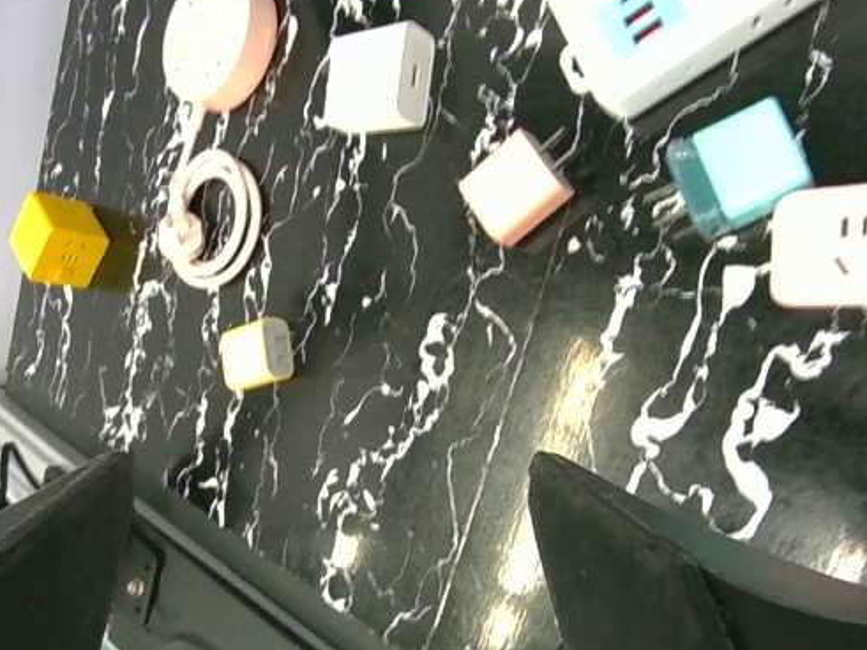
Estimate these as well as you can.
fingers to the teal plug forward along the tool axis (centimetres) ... 16.7
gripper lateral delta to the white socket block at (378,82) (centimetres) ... 2.7 right
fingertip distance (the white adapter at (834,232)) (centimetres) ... 23.2
